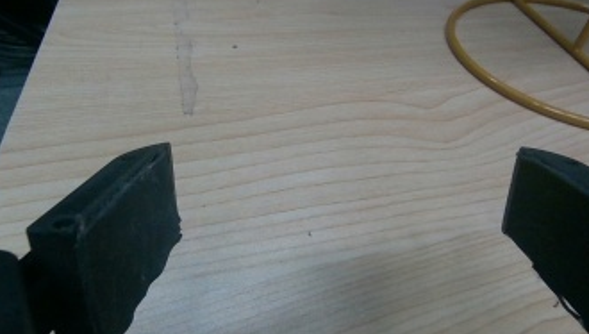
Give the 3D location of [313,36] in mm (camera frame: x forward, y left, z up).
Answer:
(244, -12, 83)

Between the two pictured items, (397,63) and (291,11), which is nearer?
(397,63)

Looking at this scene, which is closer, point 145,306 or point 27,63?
point 145,306

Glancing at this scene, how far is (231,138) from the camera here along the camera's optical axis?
0.177 m

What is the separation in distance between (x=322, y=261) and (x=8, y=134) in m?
0.150

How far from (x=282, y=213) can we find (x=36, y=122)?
124mm

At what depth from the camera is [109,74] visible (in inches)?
8.18

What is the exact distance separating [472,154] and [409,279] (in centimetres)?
7.5

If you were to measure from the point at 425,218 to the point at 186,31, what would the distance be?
184 mm

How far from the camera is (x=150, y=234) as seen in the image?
0.272 ft

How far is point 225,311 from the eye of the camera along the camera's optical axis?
4.84 inches

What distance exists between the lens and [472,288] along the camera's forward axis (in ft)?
0.427

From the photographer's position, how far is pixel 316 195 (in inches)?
6.15

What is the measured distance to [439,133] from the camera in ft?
0.607

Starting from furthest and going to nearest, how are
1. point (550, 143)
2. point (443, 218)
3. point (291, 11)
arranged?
1. point (291, 11)
2. point (550, 143)
3. point (443, 218)

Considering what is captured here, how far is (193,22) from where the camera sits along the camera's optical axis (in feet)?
0.822

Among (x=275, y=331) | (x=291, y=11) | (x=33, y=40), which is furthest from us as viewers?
(x=33, y=40)

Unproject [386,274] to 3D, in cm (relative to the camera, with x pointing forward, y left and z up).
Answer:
(13.3, -3.2, -3.7)

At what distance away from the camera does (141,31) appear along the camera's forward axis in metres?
0.241

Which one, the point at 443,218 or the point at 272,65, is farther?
the point at 272,65

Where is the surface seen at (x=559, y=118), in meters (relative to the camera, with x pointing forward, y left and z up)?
(0.195, -0.137, 0.025)

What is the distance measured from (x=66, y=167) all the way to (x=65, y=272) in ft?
0.379
